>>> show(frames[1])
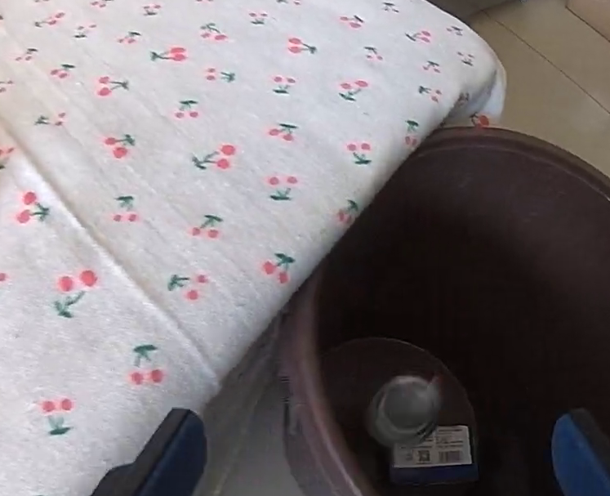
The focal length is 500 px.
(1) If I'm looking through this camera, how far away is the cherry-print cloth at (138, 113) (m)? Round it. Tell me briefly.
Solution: About 0.21 m.
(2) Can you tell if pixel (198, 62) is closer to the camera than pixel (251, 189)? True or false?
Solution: False
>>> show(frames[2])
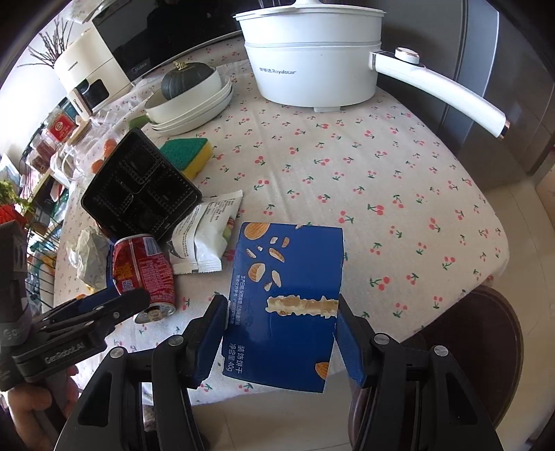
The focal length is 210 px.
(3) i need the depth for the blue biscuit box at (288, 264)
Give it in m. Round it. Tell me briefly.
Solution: Maybe 0.11 m.
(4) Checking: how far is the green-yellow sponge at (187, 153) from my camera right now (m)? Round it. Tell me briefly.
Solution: Maybe 0.24 m.
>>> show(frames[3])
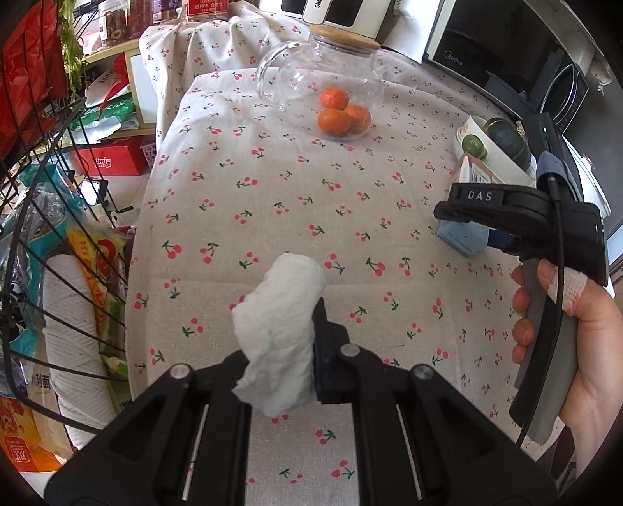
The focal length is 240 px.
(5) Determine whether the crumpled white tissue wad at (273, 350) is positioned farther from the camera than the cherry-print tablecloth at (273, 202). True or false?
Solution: False
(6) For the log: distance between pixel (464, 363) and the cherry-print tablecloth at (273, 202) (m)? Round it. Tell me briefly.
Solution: About 0.21 m apart.
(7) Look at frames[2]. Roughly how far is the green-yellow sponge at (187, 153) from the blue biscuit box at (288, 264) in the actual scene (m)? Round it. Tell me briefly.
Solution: I'd say 0.22 m.
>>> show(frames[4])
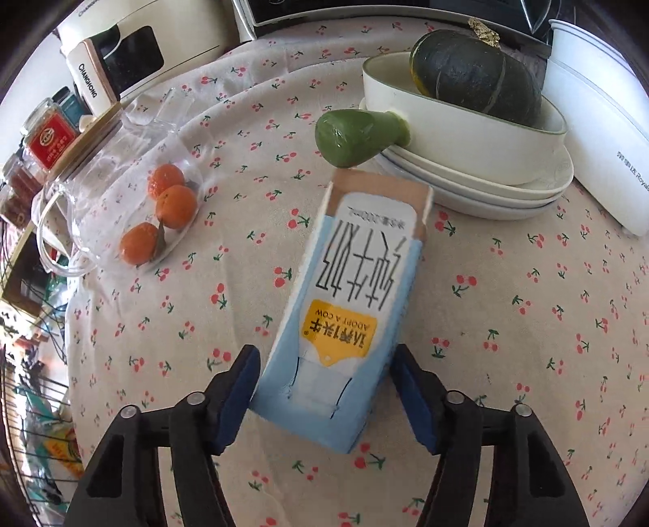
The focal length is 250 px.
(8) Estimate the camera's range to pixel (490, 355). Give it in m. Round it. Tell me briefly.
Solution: Maybe 0.11 m.
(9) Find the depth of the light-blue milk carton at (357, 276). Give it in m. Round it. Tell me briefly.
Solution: I'd estimate 0.10 m.
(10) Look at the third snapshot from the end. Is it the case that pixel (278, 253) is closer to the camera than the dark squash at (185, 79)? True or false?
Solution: True
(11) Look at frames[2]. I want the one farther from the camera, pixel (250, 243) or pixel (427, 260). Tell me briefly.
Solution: Looks like pixel (427, 260).
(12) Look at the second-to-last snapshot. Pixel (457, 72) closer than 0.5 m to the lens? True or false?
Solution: True
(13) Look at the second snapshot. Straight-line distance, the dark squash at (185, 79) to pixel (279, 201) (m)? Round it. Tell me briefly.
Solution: Roughly 0.28 m.
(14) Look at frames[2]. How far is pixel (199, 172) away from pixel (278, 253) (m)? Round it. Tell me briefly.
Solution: Around 0.21 m, point to point.
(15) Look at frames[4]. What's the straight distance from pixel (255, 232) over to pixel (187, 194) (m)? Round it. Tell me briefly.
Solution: 0.08 m or so.
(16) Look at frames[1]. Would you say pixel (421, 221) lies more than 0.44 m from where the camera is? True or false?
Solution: False
